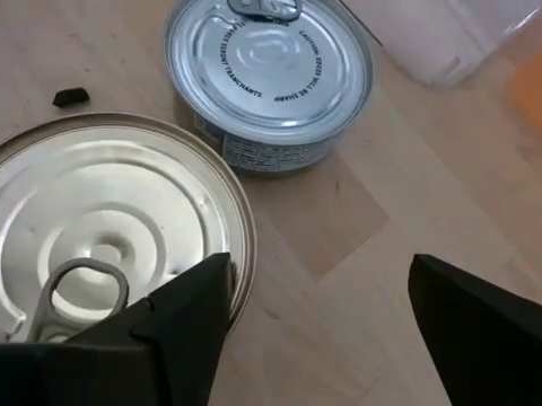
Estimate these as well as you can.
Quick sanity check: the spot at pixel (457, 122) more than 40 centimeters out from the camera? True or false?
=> False
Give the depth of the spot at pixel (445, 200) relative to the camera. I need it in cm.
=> 16.6 centimeters
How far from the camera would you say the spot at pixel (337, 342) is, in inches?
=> 5.4 inches
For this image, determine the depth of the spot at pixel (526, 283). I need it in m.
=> 0.162 meters
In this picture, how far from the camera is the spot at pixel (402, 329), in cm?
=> 14.4 centimeters
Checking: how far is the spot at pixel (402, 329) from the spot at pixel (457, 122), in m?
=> 0.108 meters
